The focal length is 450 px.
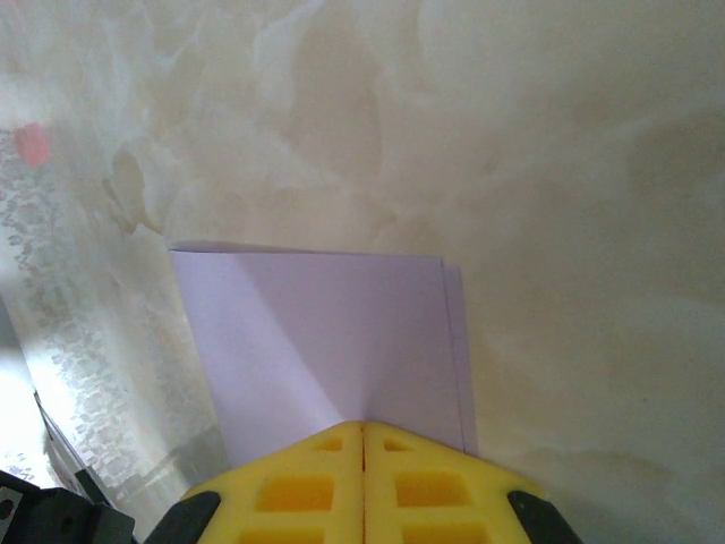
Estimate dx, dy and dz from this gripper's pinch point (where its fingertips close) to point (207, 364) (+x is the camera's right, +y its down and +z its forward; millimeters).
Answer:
(-50, -7, 49)

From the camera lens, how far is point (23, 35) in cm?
17.4

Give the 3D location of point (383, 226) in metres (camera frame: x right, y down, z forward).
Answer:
(0.003, -0.008, 0.073)

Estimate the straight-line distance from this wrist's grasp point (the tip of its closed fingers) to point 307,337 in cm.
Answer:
2.6

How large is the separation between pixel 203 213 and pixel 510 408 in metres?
0.087

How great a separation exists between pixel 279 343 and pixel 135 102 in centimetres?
7.9

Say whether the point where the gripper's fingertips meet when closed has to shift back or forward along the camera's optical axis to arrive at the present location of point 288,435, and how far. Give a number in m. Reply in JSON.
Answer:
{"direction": "forward", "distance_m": 0.025}

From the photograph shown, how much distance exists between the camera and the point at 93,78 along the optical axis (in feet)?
0.455

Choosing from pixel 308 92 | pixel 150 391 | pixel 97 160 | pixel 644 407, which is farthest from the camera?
pixel 150 391

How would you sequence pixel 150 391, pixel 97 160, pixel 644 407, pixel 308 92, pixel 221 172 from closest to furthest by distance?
pixel 644 407, pixel 308 92, pixel 221 172, pixel 97 160, pixel 150 391

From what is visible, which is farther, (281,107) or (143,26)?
(143,26)

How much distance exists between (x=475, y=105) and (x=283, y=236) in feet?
0.163

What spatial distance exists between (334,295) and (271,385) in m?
0.043

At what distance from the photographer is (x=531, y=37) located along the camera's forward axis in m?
0.049

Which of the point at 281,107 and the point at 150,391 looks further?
the point at 150,391

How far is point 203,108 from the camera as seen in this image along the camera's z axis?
10.0 cm

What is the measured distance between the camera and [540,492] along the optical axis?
0.219 ft

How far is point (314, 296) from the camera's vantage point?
9.1cm

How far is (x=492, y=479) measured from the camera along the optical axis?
67 mm

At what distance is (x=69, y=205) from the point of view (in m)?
0.203

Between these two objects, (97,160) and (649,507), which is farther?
(97,160)

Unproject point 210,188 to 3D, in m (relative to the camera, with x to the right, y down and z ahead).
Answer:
(-0.037, -0.021, 0.108)

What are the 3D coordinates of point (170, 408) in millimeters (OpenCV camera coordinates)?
(-81, 56, 187)

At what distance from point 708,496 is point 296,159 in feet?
0.253

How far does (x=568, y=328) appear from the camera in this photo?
5.6 centimetres

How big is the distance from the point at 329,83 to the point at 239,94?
0.087ft

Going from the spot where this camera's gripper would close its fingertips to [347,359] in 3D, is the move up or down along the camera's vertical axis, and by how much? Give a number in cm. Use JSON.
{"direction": "up", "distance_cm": 1.9}
